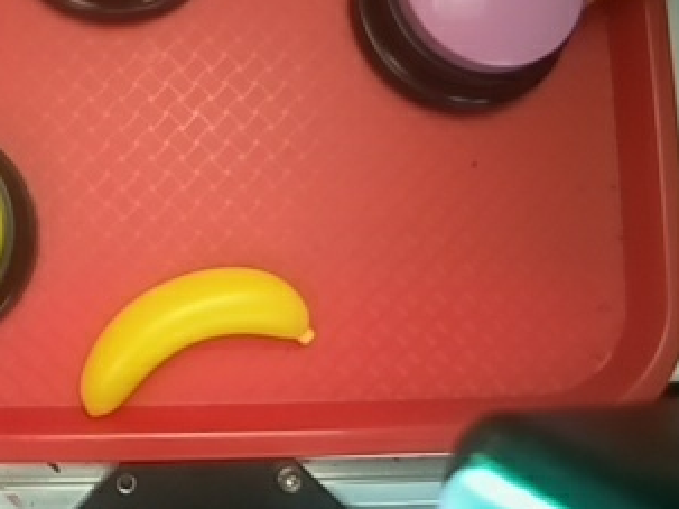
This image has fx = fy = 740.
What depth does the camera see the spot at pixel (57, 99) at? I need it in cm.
27.6 centimetres.
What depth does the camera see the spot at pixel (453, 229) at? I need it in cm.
31.5 centimetres.
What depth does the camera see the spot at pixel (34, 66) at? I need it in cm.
27.5 centimetres.
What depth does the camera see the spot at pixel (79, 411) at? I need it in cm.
26.9 centimetres.
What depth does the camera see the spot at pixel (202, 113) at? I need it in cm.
29.1 centimetres.
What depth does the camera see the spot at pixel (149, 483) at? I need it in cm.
26.4 centimetres.
